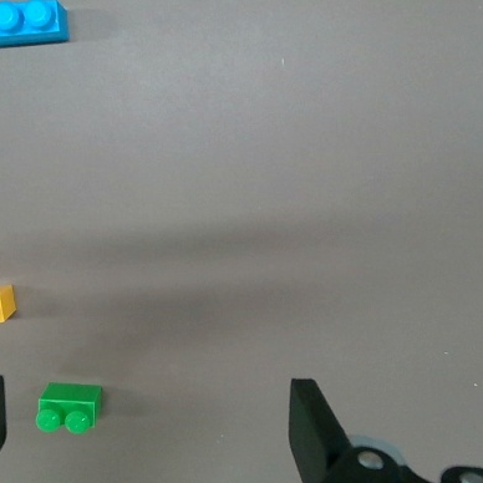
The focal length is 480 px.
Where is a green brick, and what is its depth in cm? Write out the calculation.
Position in the image: (71, 406)
Endpoints: (38, 406), (99, 410)
Size in pixels = √((99 - 38)² + (410 - 406)²) = 61 px
Real size ≈ 6.6 cm
Depth = focal length × real size / size in pixels = 480 × 6.6 / 61 = 51.9 cm
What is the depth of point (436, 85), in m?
0.513
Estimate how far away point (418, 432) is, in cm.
56.9
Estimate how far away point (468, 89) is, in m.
0.513
